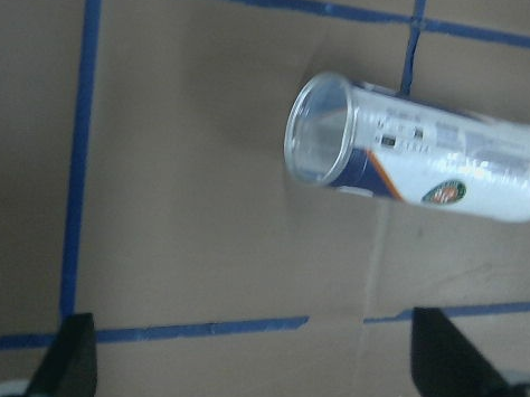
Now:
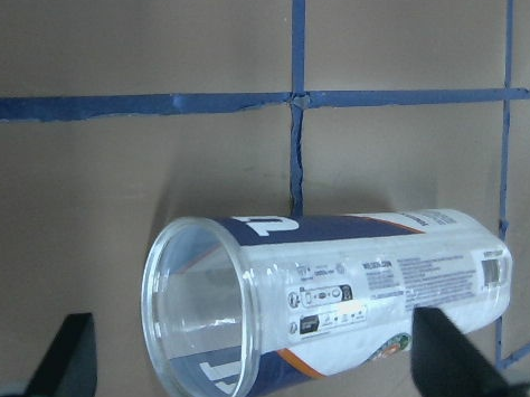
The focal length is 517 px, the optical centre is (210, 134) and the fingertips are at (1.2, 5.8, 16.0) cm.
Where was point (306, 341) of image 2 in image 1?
[385, 151]
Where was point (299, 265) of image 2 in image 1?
[388, 107]
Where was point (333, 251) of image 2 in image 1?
[415, 109]
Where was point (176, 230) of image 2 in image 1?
[316, 83]
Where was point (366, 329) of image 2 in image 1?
[429, 162]
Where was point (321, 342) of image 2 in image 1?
[395, 157]
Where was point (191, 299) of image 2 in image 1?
[319, 134]
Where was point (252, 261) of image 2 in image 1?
[358, 96]
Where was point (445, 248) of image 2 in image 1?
[509, 137]
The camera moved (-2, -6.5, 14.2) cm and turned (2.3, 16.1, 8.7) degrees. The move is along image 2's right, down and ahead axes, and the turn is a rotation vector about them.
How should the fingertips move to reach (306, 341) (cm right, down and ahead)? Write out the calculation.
Same point in image 1: (385, 151)
Lens distortion: small
Without the rotation = (385, 151) rotated by (-2.3, -16.1, -8.7) degrees = (236, 156)
Disparity in y = 156 − 341 = -185 px
Pixels from centre = 156 − 134 = 22 px
Depth = (focal length × move down − pixels from centre × move ahead) ÷ disparity = (517 × (-6.5) − 22 × 14.2) ÷ (-185) = (-3360.5 − 312.4) ÷ (-185) = -3672.9 ÷ (-185) = 19.9 cm
Right of the camera = (x − centre x) × depth ÷ focal length = (306 − 210) × 19.9 ÷ 517 = 3.7 cm
Down from the camera = (y − centre y) × depth ÷ focal length = (341 − 134) × 19.9 ÷ 517 = 8.0 cm
From the fingertips = (right, down, depth) − fingertips = (3.7, 8.0, 19.9) − (1.2, 5.8, 16.0) = (2.5, 2.2, 3.9) cm
Would the fingertips close on that exact spot? no
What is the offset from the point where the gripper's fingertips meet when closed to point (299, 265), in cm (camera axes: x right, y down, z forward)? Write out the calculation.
Same point in image 1: (388, 107)
Lens distortion: small
Without the rotation = (388, 107) rotated by (-2.3, -16.1, -8.7) degrees = (232, 114)
Disparity in y = 114 − 265 = -151 px
Pixels from centre = 114 − 134 = -20 px
Depth = (focal length × move down − pixels from centre × move ahead) ÷ disparity = (517 × (-6.5) − (-20) × 14.2) ÷ (-151) = (-3360.5 − (-284)) ÷ (-151) = -3076.5 ÷ (-151) = 20.4 cm
Right of the camera = (x − centre x) × depth ÷ focal length = (299 − 210) × 20.4 ÷ 517 = 3.5 cm
Down from the camera = (y − centre y) × depth ÷ focal length = (265 − 134) × 20.4 ÷ 517 = 5.2 cm
From the fingertips = (right, down, depth) − fingertips = (3.5, 5.2, 20.4) − (1.2, 5.8, 16.0) = (2.3, -0.6, 4.4) cm
Would the fingertips close on that exact spot? no
